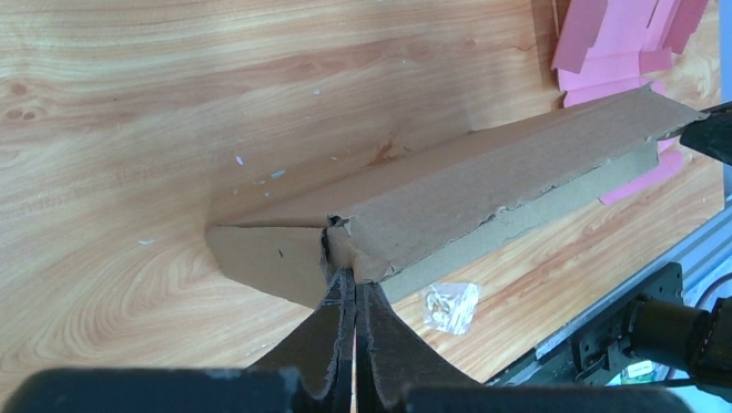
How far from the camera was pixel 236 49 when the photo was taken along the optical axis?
10.07 inches

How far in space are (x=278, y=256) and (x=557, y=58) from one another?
11.95 inches

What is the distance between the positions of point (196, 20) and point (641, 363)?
52.6cm

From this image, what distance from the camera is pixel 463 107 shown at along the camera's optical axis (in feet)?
1.15

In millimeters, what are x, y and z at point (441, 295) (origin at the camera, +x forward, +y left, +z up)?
(348, -55, -65)

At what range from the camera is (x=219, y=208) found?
0.26 metres

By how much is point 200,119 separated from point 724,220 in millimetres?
667

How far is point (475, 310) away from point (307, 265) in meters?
0.24

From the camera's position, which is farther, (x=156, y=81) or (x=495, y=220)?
(x=156, y=81)

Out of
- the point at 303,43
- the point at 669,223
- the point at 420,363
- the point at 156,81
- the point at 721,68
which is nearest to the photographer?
the point at 420,363

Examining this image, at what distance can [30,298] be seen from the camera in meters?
0.21

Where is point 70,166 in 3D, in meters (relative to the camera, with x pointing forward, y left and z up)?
(0.216, 0.135, 0.018)

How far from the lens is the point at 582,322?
18.10 inches

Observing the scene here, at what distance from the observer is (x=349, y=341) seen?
91 mm

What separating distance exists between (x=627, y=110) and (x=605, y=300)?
1.044 feet

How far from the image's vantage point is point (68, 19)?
21.3 centimetres

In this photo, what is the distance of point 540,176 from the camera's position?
0.17m

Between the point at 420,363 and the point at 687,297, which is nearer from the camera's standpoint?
the point at 420,363

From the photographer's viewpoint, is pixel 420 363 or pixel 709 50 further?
pixel 709 50

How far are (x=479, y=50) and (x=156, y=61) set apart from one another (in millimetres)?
225

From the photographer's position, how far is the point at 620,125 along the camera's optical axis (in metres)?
0.21

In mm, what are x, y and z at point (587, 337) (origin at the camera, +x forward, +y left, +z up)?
(448, -208, -123)

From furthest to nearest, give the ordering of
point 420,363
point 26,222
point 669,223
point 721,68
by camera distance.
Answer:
point 721,68 → point 669,223 → point 26,222 → point 420,363
